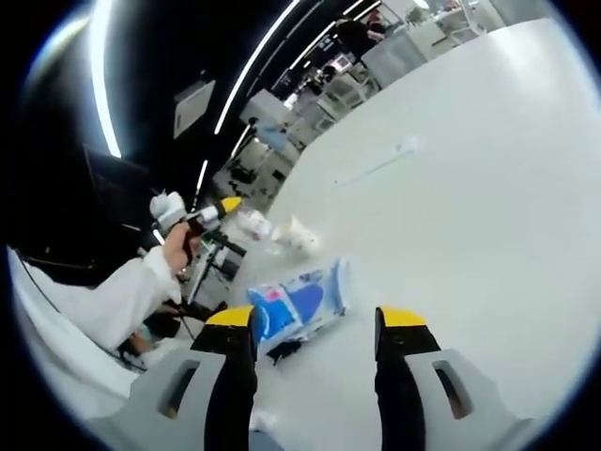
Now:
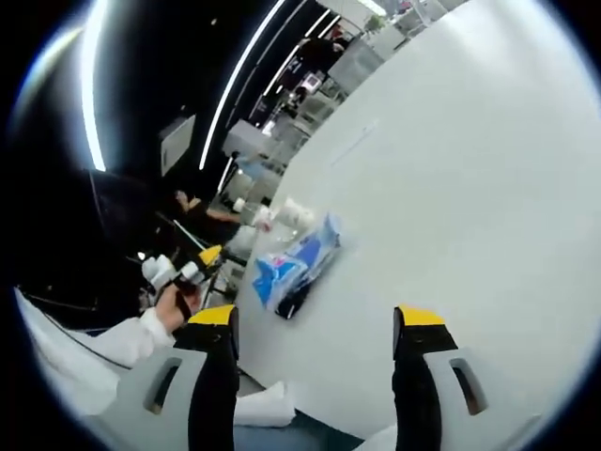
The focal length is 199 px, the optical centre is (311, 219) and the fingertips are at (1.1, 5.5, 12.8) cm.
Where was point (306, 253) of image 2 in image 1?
[305, 300]
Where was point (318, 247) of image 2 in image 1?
[320, 299]
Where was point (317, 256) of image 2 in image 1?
[316, 313]
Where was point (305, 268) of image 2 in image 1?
[300, 325]
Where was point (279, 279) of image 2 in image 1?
[268, 337]
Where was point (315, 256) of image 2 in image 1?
[314, 312]
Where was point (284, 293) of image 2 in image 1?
[274, 345]
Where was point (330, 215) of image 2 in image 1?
[339, 264]
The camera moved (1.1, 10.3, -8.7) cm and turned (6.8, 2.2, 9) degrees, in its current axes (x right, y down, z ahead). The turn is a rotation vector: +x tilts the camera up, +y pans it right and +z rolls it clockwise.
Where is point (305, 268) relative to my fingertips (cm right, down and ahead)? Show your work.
In image 1: (300, 325)
Lens distortion: too large to triangulate
Estimated depth ≈ 32.4 cm
Right of the camera = (x - centre x) × depth / focal length = (305 - 311) × 32.4 / 199 = -1.0 cm
Down from the camera = (y - centre y) × depth / focal length = (268 - 219) × 32.4 / 199 = 8.0 cm
From the fingertips = (right, down, depth) - fingertips = (-1.0, 8.0, 32.4) - (1.1, 5.5, 12.8) = (-2.1, 2.5, 19.6) cm
Between the fingers? no
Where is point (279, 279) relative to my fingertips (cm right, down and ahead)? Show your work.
In image 1: (268, 337)
Lens distortion: too large to triangulate
Estimated depth ≈ 29.9 cm
Right of the camera ≈ -5.1 cm
Down from the camera ≈ 9.3 cm
From the fingertips = (right, down, depth) - fingertips = (-5.1, 9.3, 29.9) - (1.1, 5.5, 12.8) = (-6.2, 3.8, 17.1) cm
Between the fingers? no
